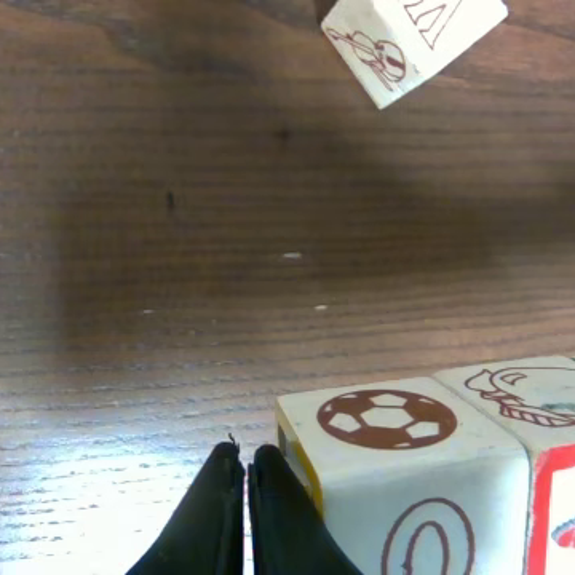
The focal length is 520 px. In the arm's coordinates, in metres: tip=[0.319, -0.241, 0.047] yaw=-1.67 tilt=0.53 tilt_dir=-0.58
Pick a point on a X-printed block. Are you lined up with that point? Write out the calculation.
X-printed block: at (400, 39)
Going straight down, the gripper lands at: (195, 407)
Offset right in the picture ≈ 0.044 m
Offset up in the picture ≈ 0.096 m
Picture right, in the arm's axes = (cos(yaw), sin(yaw)) = (cos(-1.67), sin(-1.67)) = (-0.099, -0.995)
Picture up, in the arm's axes = (-sin(yaw), cos(yaw)) = (0.995, -0.099)
Move = offset right × picture right + offset up × picture up = 0.044 × (-0.099, -0.995) + 0.096 × (0.995, -0.099) = (0.091, -0.053) m
Target = tip + move = (0.319, -0.241) + (0.091, -0.053) = (0.410, -0.294) m
Distance to move = √(0.091² + (-0.053)²) = 0.105 m
Lined up (within 0.02 m)? 0.105 ≥ 0.02, so no
